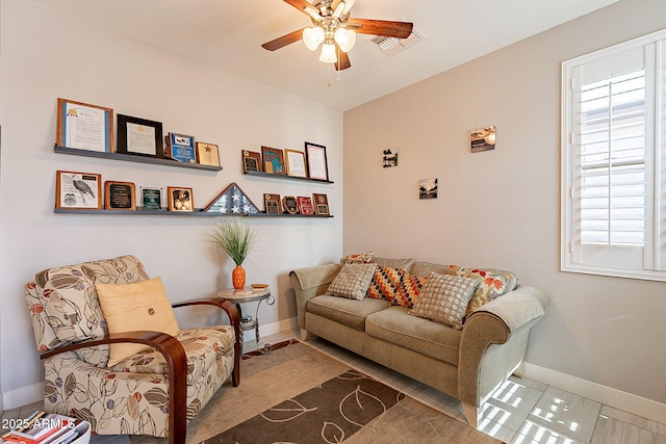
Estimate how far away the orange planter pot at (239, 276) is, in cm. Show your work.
Edges: (238, 265), (238, 290)
Actual span ≈ 22.7 cm
Span in the image = 290 - 265 = 25 px
Focal length ≈ 290 px
Distance = focal length × actual span / span in the image = 290 × 22.7 / 25 = 263.3 cm
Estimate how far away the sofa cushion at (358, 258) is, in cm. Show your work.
Edges: (340, 261), (373, 257)
Actual span ≈ 37.7 cm
Span in the image = √((373 - 340)² + (261 - 257)²) = 33 px
Distance = focal length × actual span / span in the image = 290 × 37.7 / 33 = 331.3 cm
